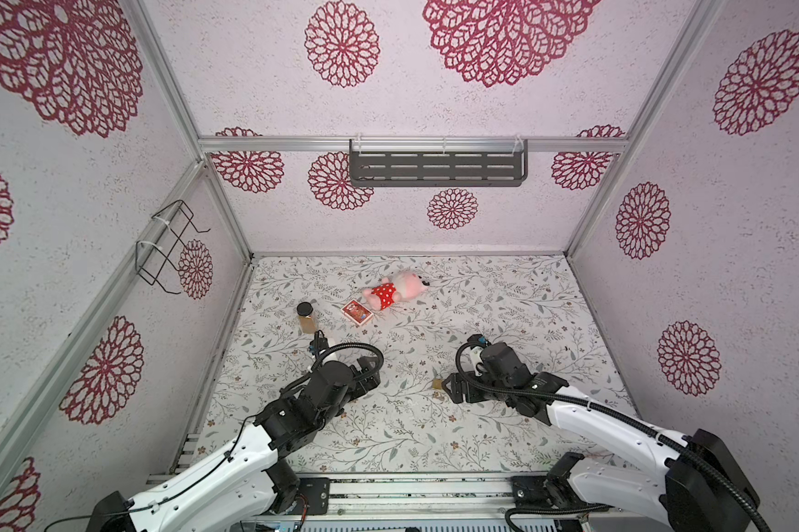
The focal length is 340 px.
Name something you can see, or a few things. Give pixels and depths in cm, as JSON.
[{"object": "red playing card box", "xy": [356, 311], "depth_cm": 105.5}, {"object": "brown spice jar black lid", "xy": [308, 323], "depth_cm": 98.0}]
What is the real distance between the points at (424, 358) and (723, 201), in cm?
75.4
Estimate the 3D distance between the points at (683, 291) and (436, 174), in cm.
66.8
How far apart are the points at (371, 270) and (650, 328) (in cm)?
82.6
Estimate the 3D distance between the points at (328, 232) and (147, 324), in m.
0.605
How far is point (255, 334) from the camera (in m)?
1.030
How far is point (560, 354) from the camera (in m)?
0.982
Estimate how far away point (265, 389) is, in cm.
91.6
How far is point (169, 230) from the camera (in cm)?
80.2
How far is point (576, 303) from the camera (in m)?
1.104
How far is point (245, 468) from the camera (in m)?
0.497
